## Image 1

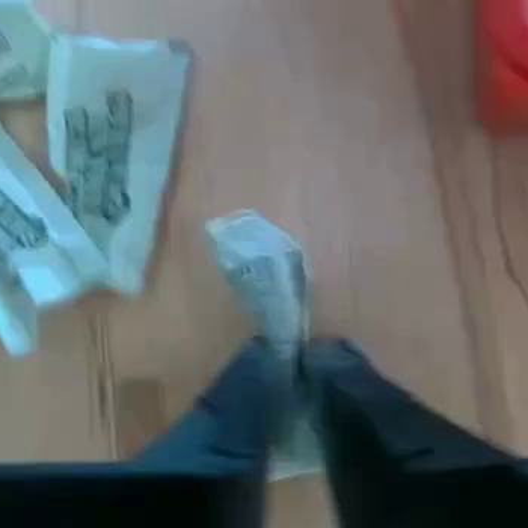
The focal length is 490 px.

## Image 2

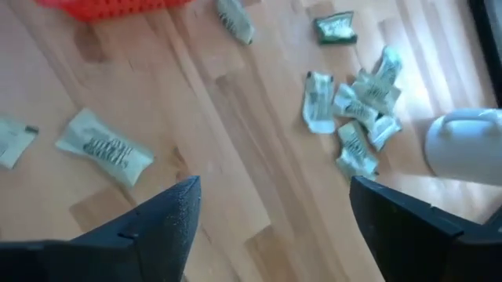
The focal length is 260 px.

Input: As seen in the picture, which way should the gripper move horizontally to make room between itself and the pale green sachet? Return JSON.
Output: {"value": "right"}
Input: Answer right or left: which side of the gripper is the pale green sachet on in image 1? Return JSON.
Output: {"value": "left"}
